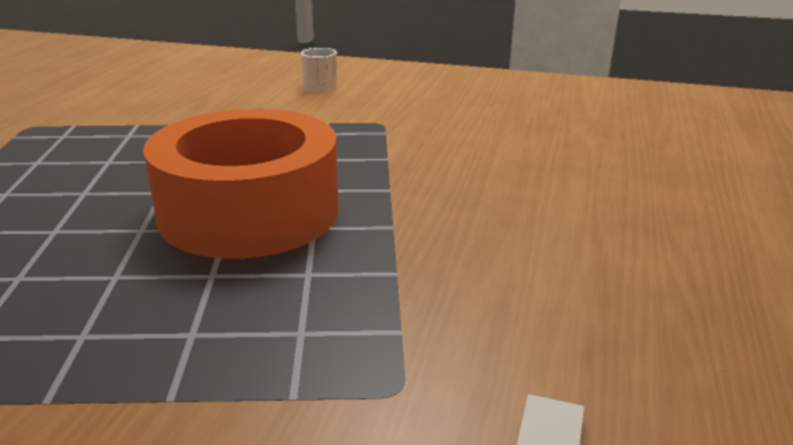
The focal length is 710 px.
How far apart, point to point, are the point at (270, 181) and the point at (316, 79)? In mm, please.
approx. 286 millimeters
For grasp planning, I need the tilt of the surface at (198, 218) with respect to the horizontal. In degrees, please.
approx. 90°
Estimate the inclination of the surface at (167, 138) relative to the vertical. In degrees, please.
approx. 90°
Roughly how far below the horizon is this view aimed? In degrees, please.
approx. 28°
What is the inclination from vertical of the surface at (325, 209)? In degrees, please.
approx. 0°
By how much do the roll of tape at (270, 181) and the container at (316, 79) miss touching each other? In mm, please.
approx. 179 millimeters
